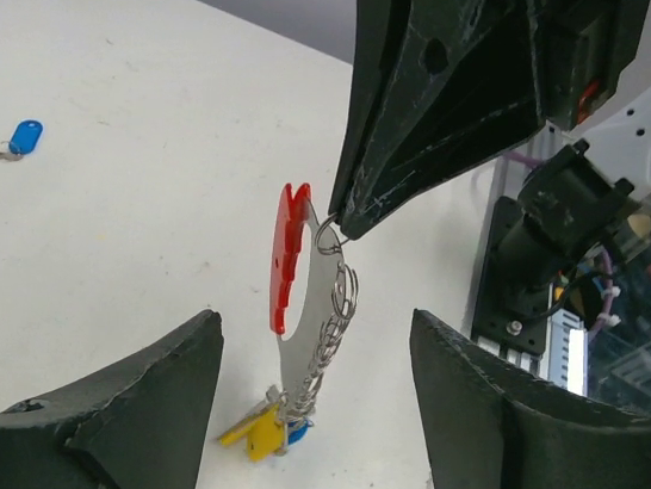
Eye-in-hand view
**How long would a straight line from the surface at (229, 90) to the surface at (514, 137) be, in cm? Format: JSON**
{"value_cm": 46.4}

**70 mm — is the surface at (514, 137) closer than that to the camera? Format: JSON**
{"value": false}

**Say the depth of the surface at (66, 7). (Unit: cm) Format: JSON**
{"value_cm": 59.5}

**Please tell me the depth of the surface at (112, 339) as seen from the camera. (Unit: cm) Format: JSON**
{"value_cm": 35.1}

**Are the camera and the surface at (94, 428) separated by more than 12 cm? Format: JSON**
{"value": false}

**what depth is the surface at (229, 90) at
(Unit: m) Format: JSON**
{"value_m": 0.568}

